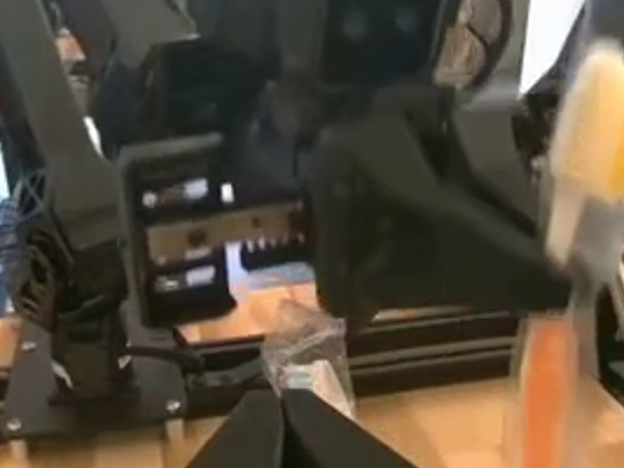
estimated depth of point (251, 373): 54.7 centimetres
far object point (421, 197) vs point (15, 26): point (15, 26)
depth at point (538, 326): 19.3 centimetres
